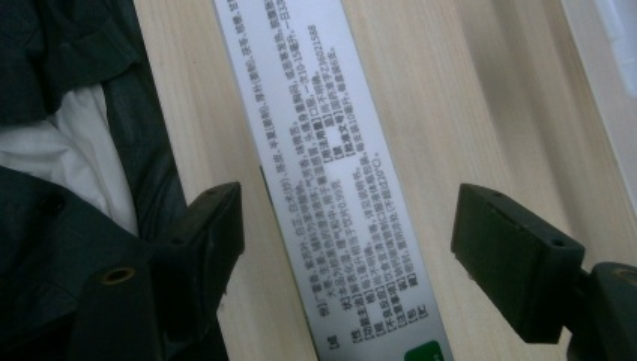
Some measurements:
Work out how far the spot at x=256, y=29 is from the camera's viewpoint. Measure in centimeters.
Estimated at 7.2 centimeters.

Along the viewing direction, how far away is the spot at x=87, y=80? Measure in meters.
Looks like 0.238 meters.

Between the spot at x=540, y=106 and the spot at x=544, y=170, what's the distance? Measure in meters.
roughly 0.035 meters

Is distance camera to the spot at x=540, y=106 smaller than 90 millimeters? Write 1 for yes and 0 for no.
0

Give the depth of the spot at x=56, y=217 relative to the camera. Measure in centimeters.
Its depth is about 21.6 centimeters.

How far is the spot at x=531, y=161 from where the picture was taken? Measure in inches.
That's 6.8 inches.

